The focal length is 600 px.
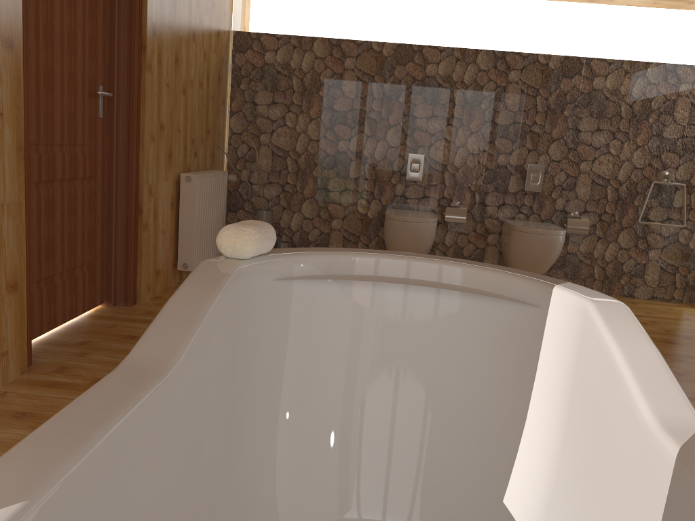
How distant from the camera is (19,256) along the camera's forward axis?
2173mm

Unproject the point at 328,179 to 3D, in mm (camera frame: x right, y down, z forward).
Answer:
(-142, -617, 4581)

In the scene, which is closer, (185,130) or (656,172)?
(185,130)

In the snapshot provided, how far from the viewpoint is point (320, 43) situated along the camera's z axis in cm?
441

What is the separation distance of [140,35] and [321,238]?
6.81 feet

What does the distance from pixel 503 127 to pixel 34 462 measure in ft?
13.8

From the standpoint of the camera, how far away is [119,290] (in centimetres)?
322

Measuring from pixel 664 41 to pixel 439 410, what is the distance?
153 inches

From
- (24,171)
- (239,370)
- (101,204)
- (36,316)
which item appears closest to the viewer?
(239,370)

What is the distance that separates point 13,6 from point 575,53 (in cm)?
360

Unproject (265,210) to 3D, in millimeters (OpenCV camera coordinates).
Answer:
(-592, -361, 4359)

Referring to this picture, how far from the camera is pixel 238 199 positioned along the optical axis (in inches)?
184

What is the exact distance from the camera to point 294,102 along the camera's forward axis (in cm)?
450

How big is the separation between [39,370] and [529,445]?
1878 mm

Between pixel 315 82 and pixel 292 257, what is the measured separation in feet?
10.9

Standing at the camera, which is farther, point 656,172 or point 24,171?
point 656,172

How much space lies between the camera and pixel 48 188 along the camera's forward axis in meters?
2.60

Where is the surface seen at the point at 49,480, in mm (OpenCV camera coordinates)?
(-299, 221, 604)

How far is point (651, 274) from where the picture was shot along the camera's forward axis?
450 cm

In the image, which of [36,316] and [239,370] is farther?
[36,316]

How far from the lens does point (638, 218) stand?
4.44m

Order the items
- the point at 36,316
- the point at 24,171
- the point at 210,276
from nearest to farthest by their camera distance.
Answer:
1. the point at 210,276
2. the point at 24,171
3. the point at 36,316

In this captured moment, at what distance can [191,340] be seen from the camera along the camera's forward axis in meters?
0.99
